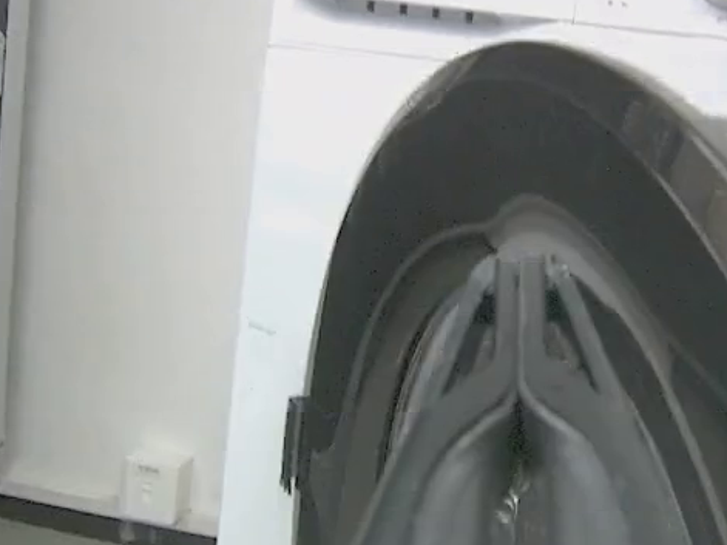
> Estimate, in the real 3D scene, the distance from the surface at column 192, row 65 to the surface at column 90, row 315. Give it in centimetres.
41.7
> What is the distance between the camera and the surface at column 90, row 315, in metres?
1.277
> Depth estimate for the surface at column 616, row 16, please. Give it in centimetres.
46.2
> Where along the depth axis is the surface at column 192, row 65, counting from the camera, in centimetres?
116.2
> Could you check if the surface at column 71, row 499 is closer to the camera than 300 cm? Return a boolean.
true
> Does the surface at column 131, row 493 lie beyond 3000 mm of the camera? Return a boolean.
false
